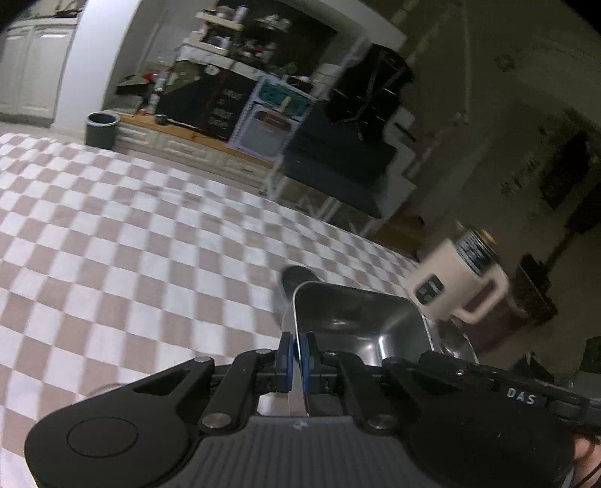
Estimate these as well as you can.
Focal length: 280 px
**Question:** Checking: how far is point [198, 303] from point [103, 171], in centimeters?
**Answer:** approximately 29.9cm

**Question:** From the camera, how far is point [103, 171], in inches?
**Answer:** approximately 14.3in

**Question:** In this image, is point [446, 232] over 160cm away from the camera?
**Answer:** yes

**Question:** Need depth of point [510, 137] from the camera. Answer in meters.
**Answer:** approximately 1.985m

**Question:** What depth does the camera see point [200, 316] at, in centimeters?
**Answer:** approximately 31.0cm

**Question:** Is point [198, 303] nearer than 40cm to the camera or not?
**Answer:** yes

